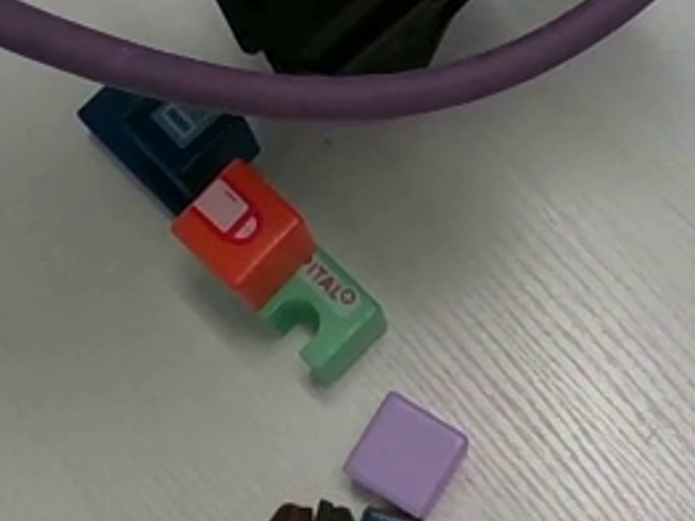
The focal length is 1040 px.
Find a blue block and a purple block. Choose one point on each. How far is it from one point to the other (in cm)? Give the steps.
Blue block: at (175, 149), depth ≈ 32.7 cm
Purple block: at (408, 453), depth ≈ 32.3 cm
Gap across the image ≈ 12.1 cm
Depth gap = 32.7 - 32.3 = 0.4 cm
Straight-line distance = sqrt(gap across the image^2 + depth gap^2) = sqrt(12.1^2 + 0.4^2) = 12.1 cm
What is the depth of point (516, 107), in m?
0.364
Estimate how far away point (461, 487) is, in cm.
35.0
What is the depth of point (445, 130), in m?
0.366
